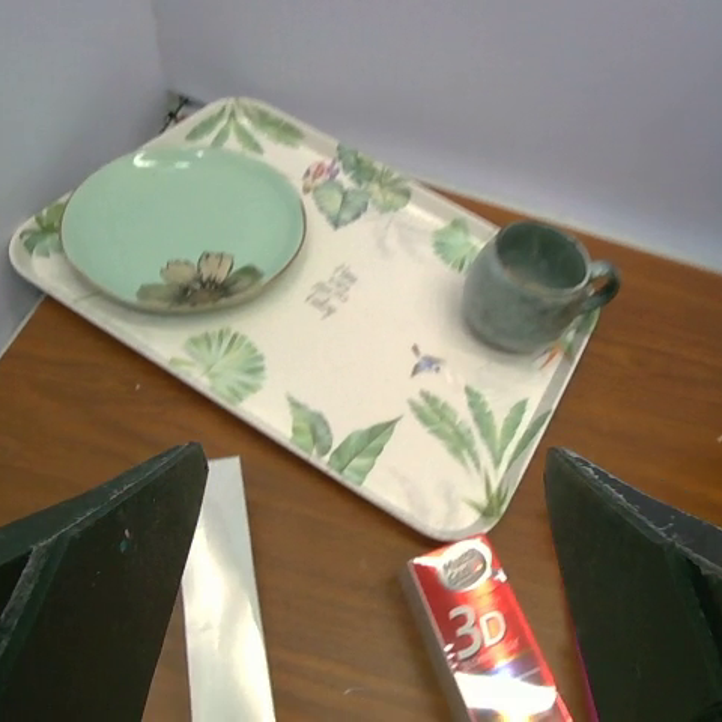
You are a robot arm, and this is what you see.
If a hand at the photo's centre retreats from the grey mug, does it go left or right?
(A) right
(B) left

B

If the grey mug were moved to the opposite side of the gripper, would it then be to the left of the gripper from the camera's view?
(A) yes
(B) no

A

